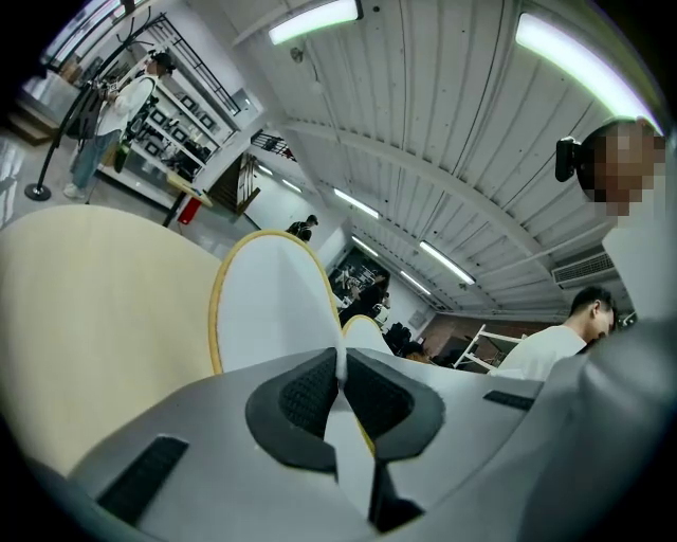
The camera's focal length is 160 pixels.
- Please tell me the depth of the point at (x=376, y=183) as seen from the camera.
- Estimated at 303.4 cm.
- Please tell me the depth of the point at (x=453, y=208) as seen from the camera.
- Estimated at 209.6 cm.
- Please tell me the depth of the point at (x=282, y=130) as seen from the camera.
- Estimated at 286.3 cm.
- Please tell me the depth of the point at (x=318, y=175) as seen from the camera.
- Estimated at 446.4 cm.
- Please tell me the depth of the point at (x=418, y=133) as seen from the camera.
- Estimated at 148.1 cm.
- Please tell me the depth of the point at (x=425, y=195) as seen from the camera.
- Estimated at 233.4 cm.
